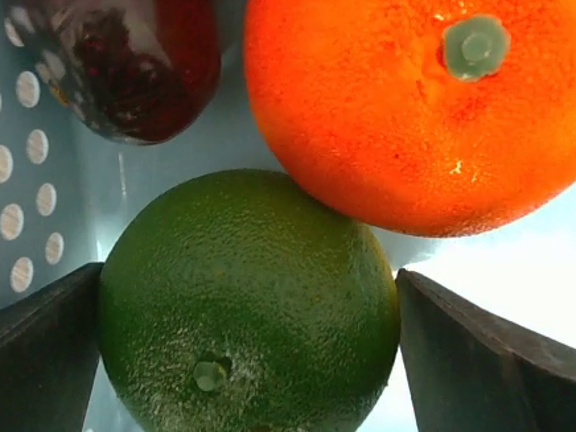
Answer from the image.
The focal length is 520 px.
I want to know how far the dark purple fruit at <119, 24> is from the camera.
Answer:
That's 4.2 in.
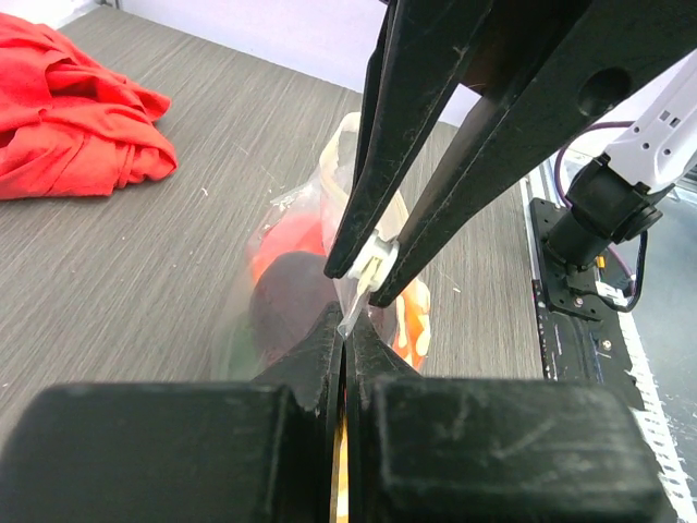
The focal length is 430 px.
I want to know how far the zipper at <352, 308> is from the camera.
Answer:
That's 4.7 in.
